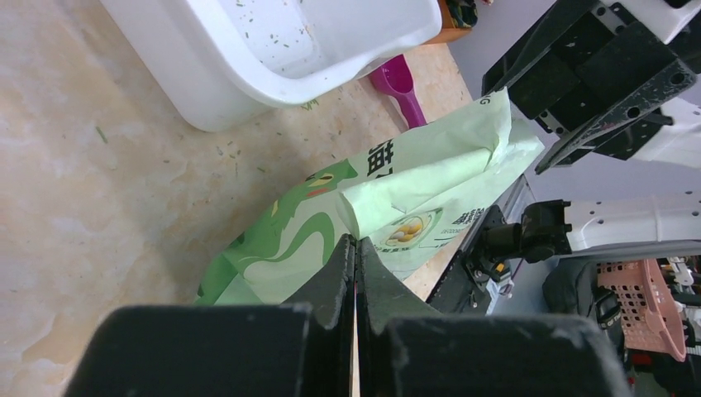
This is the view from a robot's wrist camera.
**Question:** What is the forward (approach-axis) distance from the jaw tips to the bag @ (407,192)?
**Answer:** roughly 0.8 inches

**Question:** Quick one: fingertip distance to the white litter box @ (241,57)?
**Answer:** roughly 5.4 inches

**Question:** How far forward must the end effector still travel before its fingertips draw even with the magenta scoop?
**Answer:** roughly 15.8 inches

